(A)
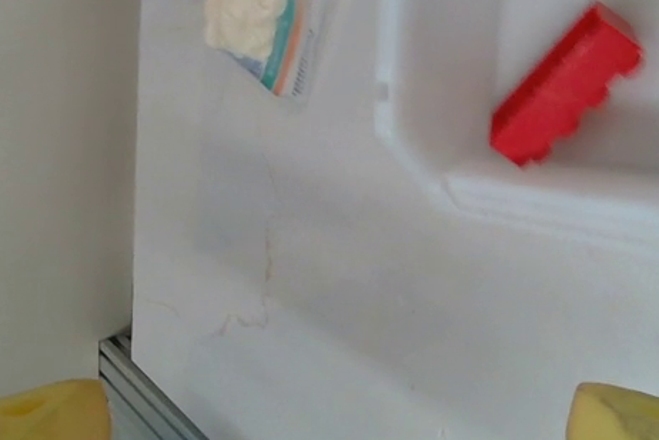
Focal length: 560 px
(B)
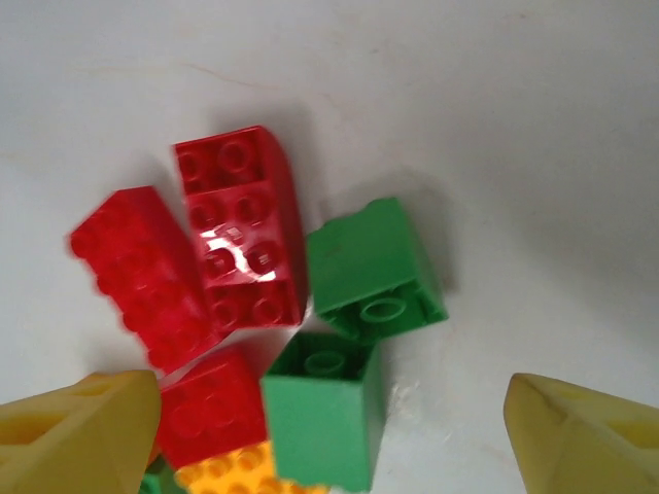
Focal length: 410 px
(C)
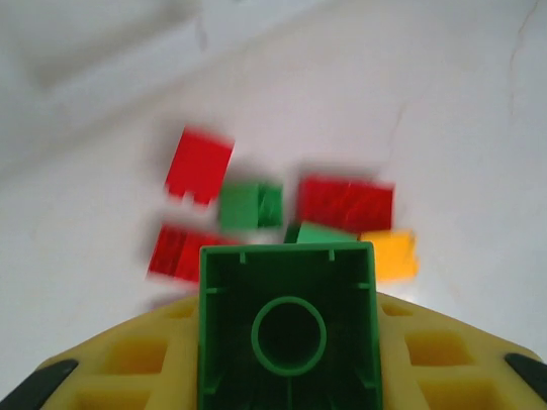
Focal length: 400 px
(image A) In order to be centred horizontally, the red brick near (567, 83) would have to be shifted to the left.
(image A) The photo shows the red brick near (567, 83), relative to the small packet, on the right.
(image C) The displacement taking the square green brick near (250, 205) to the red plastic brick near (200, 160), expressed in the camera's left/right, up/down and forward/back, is 0.029 meters left, 0.028 meters up and 0.006 meters back.
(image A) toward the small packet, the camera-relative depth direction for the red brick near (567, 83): farther
